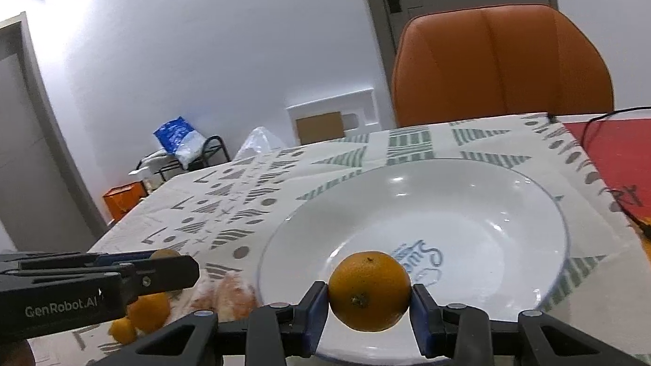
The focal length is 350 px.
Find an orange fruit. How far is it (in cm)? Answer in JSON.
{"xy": [370, 287], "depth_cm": 12.7}
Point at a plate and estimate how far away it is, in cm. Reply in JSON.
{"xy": [477, 232], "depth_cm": 25.4}
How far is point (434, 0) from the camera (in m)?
1.361
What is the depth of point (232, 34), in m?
1.551
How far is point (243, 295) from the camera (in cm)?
23.9
